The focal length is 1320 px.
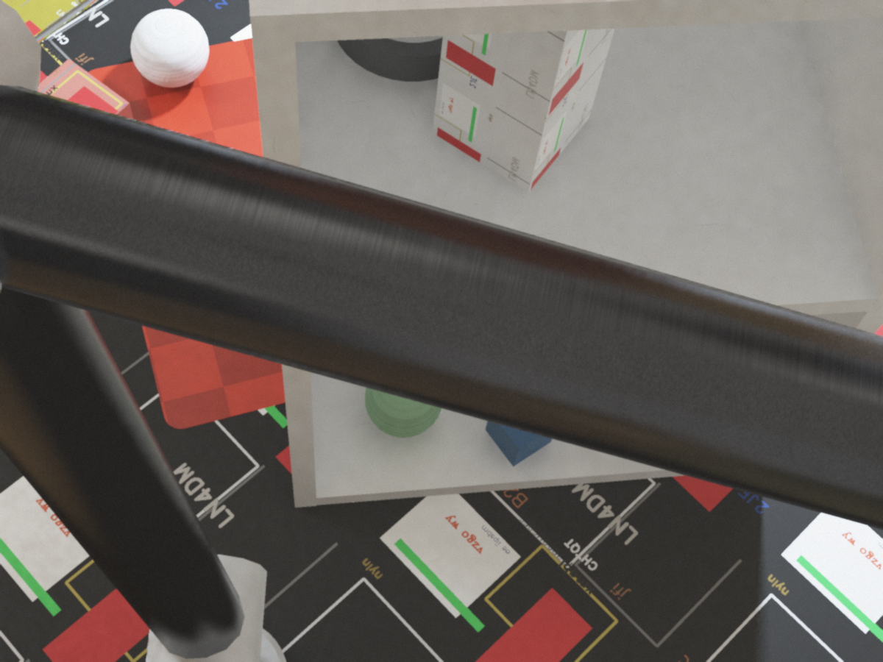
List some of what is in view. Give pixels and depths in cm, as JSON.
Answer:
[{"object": "ball", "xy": [169, 48], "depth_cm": 107.1}]

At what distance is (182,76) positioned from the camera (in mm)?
1088

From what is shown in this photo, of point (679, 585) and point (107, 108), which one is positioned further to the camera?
point (107, 108)

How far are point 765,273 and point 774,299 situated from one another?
17mm

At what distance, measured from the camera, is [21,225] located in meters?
0.304

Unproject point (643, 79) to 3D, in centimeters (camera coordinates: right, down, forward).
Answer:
(12.3, -15.3, 80.9)

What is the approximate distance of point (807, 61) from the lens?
824mm

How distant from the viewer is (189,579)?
1.991ft

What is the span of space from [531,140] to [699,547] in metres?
0.391

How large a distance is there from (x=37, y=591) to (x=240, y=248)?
0.693 metres

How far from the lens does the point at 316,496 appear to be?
955 mm

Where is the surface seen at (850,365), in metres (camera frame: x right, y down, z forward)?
(0.100, 0.009, 0.324)

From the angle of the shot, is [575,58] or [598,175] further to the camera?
[598,175]

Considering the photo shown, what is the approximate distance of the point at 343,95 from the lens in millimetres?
788

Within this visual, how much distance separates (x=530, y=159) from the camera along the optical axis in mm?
739

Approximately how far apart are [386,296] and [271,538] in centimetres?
67.3

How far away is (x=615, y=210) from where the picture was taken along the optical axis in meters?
0.766
